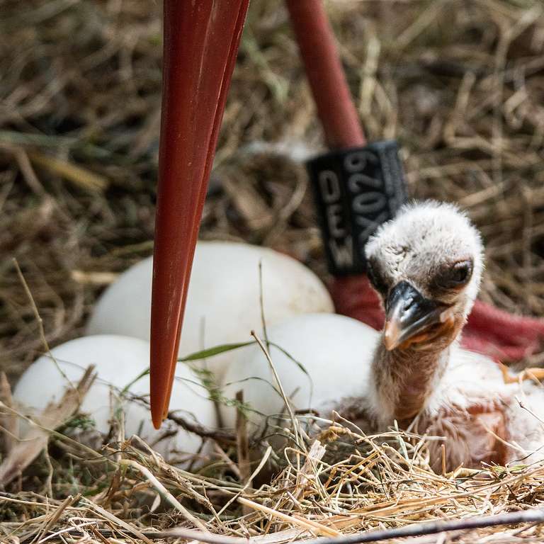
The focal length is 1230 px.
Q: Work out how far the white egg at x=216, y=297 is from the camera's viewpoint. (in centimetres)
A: Approximately 39.9cm.
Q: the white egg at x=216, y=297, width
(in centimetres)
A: Approximately 4.4cm.
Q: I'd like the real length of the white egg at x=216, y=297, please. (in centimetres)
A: Approximately 7.6cm.
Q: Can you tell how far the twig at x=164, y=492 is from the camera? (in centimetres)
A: Approximately 30.1cm.
